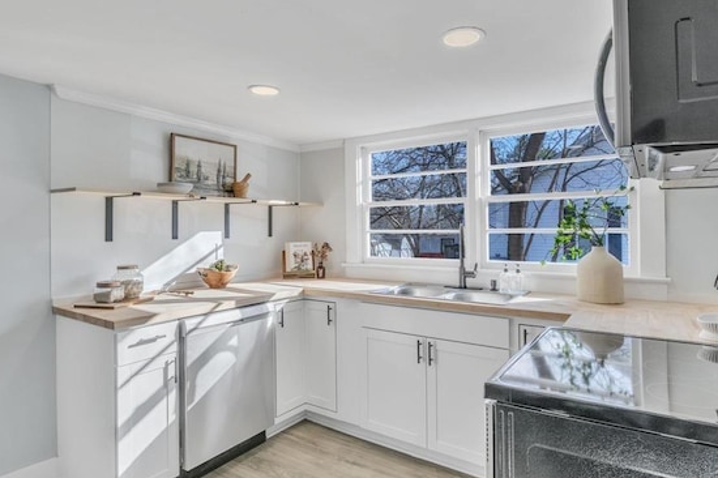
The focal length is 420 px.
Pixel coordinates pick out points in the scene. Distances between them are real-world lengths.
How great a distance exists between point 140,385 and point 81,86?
1.62 meters

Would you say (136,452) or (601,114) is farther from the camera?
(136,452)

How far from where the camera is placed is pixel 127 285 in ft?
7.78

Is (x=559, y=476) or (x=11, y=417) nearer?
(x=559, y=476)

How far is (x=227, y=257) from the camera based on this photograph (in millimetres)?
3254

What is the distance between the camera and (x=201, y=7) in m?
1.50

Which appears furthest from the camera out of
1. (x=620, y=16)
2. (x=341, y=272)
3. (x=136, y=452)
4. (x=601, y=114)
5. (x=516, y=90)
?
(x=341, y=272)

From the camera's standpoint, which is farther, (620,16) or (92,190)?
(92,190)

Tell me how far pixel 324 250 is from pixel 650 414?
9.76 ft

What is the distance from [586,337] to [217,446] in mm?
2018

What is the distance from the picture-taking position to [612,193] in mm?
2534

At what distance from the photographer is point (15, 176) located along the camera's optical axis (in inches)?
85.0

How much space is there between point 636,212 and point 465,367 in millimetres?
1395

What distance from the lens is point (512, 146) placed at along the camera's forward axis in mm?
2972

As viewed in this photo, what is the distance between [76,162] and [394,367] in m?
2.19

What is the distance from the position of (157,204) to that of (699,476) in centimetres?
288

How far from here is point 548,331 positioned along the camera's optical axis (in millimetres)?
1542

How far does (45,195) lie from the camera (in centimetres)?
227

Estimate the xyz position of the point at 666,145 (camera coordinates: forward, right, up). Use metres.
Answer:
(0.76, 0.56, 0.17)

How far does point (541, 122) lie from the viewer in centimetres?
278

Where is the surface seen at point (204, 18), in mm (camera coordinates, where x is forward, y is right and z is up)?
(1577, -573, 815)

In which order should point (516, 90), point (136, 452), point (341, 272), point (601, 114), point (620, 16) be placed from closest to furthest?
point (620, 16) → point (601, 114) → point (136, 452) → point (516, 90) → point (341, 272)

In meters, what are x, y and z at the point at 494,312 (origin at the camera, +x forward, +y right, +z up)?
(2.16, 0.70, -0.38)
